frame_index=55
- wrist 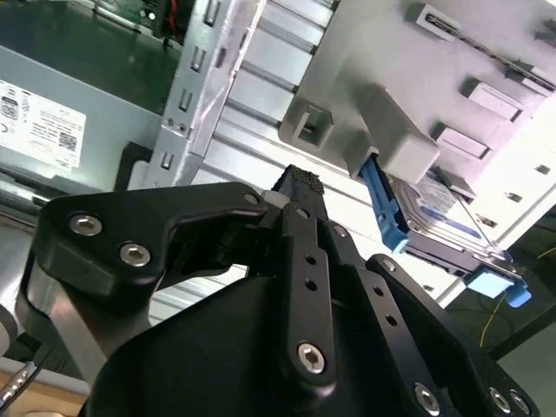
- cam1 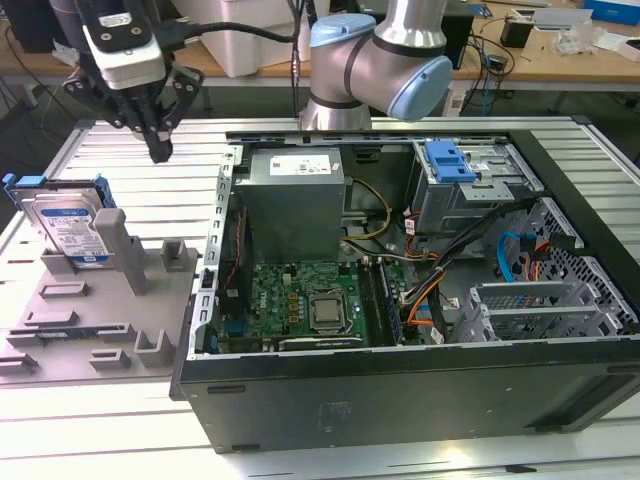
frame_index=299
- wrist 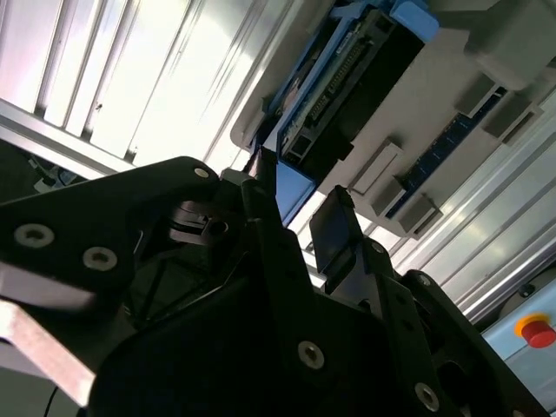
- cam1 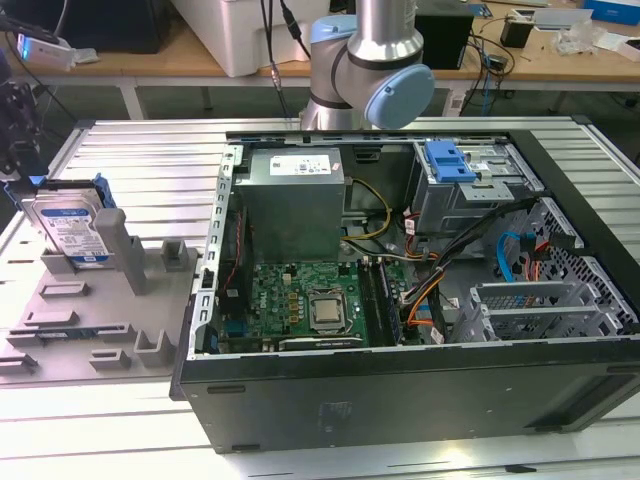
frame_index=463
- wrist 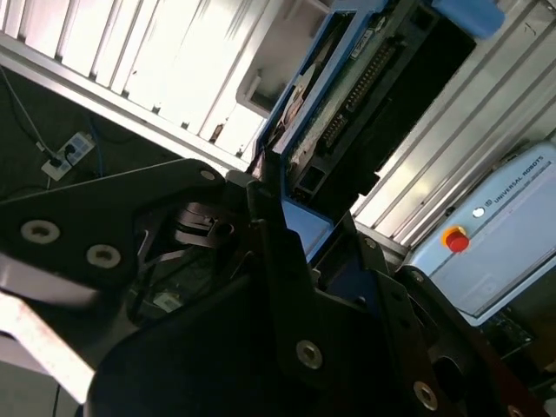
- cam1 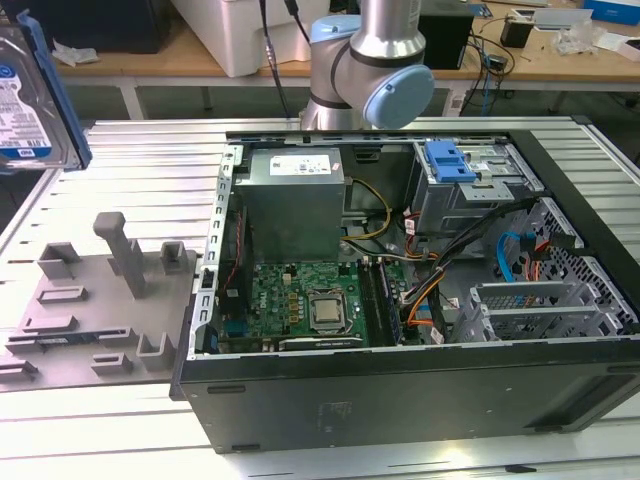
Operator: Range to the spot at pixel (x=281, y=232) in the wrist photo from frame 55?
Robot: Roughly 11.0 centimetres
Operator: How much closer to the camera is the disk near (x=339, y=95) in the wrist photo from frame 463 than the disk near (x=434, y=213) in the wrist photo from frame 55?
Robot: 14.0 centimetres
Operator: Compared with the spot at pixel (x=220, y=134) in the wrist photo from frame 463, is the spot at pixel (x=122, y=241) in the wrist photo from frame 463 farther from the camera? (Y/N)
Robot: N
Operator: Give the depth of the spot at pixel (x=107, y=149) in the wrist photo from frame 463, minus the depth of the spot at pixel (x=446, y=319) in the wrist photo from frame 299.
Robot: 120.5 centimetres
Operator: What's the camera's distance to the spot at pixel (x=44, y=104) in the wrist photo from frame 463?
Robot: Roughly 121.5 centimetres
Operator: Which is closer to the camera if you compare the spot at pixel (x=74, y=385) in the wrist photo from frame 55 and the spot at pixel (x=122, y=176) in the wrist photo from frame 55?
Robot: The spot at pixel (x=122, y=176) in the wrist photo from frame 55
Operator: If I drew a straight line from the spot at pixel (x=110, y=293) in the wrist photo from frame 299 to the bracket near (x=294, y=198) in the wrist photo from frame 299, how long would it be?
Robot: Roughly 10.1 centimetres
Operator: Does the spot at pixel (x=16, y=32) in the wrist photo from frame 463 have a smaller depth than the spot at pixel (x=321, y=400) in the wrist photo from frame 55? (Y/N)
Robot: N
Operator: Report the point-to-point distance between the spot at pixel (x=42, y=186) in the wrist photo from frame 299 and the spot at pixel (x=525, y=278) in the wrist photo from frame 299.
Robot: Roughly 141.3 centimetres
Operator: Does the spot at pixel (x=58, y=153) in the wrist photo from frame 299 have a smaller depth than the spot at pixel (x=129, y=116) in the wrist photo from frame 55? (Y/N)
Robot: N
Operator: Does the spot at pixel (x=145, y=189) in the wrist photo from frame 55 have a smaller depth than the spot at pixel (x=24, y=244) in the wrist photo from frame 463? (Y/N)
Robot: N
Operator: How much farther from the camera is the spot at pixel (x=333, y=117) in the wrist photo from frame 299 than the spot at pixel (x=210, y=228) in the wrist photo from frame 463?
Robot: 3.1 centimetres
